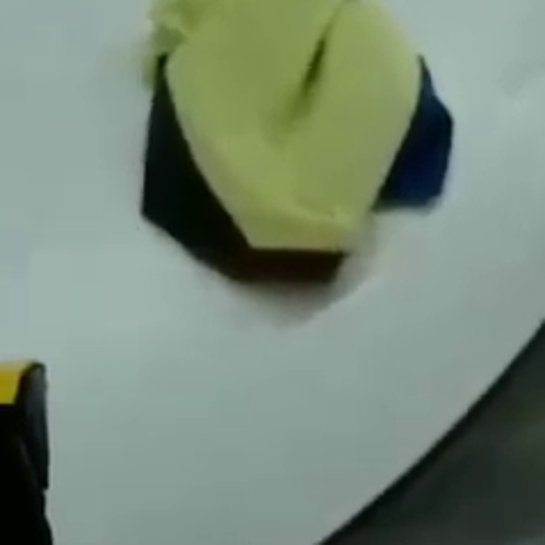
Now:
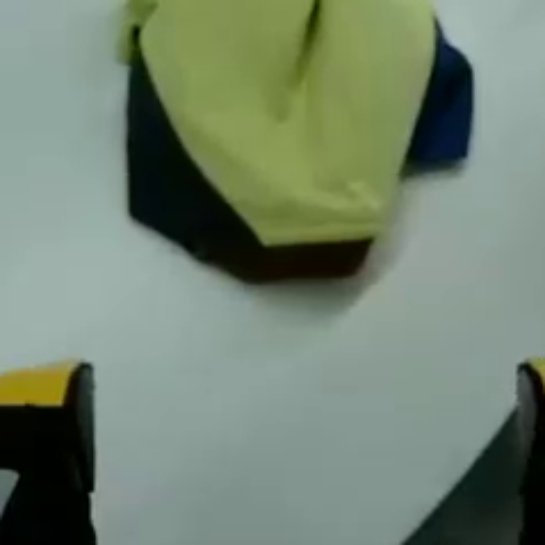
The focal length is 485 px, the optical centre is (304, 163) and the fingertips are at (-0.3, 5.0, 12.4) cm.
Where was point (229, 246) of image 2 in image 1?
[222, 247]
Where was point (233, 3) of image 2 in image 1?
[249, 45]
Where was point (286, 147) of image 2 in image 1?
[280, 170]
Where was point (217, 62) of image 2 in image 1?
[230, 94]
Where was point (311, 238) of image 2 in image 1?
[292, 245]
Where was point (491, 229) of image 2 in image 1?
[456, 260]
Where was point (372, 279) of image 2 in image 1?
[346, 289]
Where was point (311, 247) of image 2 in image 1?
[291, 253]
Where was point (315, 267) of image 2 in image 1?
[294, 272]
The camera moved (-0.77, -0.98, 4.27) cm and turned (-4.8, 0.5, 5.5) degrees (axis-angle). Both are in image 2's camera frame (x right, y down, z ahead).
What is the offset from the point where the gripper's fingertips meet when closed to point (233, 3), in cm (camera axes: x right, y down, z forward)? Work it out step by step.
Same point in image 1: (249, 45)
Lens distortion: small
Corrected for the turn = (249, 45) rotated by (4.8, -0.5, -5.5) degrees = (230, 7)
Disparity in y = 7 - 3 = 4 px, too small to triangulate
Estimated depth ≈ 24.4 cm
Right of the camera ≈ -3.7 cm
Down from the camera ≈ -8.5 cm
Offset = (right, down, depth) - fingertips = (-3.7, -8.5, 24.4) - (-0.3, 5.0, 12.4) = (-3.4, -13.5, 12.0) cm
Between the fingers? no
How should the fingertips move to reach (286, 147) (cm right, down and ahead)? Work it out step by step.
Same point in image 1: (280, 170)
Lens distortion: small
Corrected for the turn = (280, 170) rotated by (4.8, -0.5, -5.5) degrees = (275, 132)
Disparity in y = 132 - 147 = -15 px
Pixels from centre = 132 - 163 = -31 px
Depth = (focal length · move down - pixels from centre · move ahead) / disparity = (485 · (-0.98) - (-31) · 4.27) / (-15) = (-475.3 - (-132.37)) / (-15) = -342.93 / (-15) = 22.9 cm
Right of the camera = (x - centre x) · depth / focal length = (286 - 304) · 22.9 / 485 = -0.8 cm
Down from the camera = (y - centre y) · depth / focal length = (147 - 163) · 22.9 / 485 = -0.8 cm
Offset = (right, down, depth) - fingertips = (-0.8, -0.8, 22.9) - (-0.3, 5.0, 12.4) = (-0.5, -5.8, 10.5) cm
Between the fingers? no
